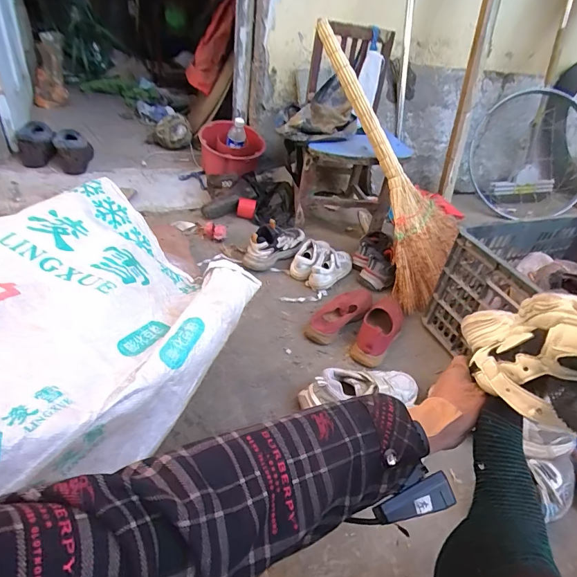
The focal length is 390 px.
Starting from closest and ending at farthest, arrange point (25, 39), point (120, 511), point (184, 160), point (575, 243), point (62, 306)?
point (120, 511) < point (62, 306) < point (575, 243) < point (184, 160) < point (25, 39)

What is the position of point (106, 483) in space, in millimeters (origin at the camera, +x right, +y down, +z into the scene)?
(-100, 108, 216)

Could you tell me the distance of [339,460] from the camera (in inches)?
11.64

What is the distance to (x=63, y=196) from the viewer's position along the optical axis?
671mm

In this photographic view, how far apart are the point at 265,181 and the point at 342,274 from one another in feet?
2.056

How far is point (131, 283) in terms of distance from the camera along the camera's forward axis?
608mm

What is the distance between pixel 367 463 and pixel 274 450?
8.0cm

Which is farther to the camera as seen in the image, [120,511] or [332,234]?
[332,234]

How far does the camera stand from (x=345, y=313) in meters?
0.950

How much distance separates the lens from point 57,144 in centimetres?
131.0

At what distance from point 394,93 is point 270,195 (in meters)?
0.641

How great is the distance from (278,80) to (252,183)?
0.383m

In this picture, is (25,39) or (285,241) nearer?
(285,241)

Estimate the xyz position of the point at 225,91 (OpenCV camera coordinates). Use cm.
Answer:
(-23.5, -74.0, 147.3)

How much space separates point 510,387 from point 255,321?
674mm

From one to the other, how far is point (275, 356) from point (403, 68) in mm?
1137

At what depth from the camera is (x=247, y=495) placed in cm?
25.3

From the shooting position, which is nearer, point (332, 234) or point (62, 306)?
point (62, 306)

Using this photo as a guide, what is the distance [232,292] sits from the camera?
657 millimetres

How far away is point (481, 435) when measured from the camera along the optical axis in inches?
14.55

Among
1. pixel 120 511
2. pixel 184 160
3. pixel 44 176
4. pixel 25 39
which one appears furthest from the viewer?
pixel 25 39

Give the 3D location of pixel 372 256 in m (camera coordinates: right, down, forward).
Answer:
(0.234, -0.090, 1.088)

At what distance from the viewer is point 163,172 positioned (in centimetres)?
148.1
